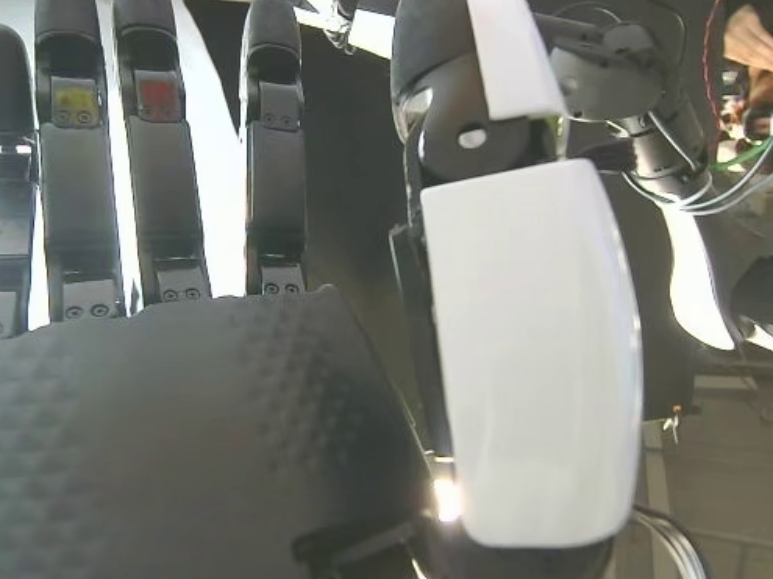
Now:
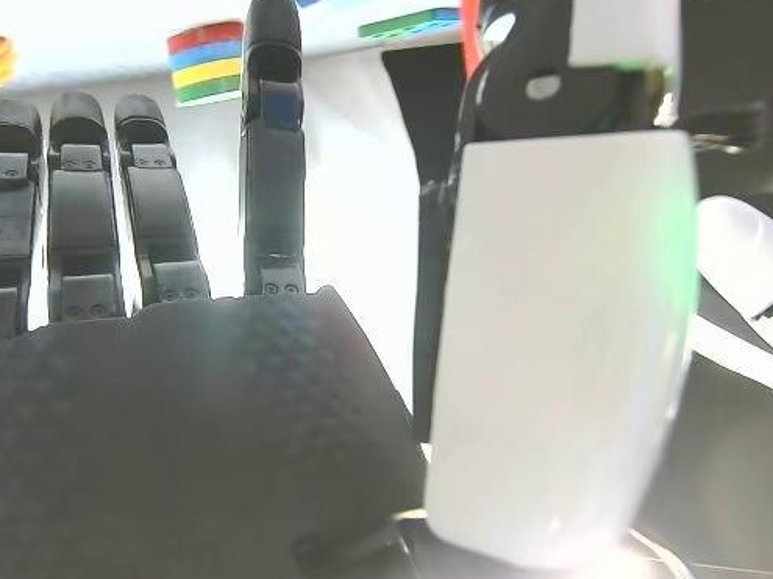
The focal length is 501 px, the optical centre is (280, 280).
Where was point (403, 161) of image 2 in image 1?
[209, 82]
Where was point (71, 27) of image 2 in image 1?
out of view
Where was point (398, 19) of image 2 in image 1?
out of view
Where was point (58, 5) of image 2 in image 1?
out of view
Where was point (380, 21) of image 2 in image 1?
out of view
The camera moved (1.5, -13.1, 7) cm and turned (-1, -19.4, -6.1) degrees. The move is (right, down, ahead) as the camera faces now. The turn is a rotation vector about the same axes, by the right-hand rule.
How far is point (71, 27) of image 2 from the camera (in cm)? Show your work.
In image 1: out of view, so can't triangulate
Depth by eye ~ 22.2 cm
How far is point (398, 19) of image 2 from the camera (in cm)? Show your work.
In image 1: out of view, so can't triangulate
Depth by eye ~ 38.3 cm
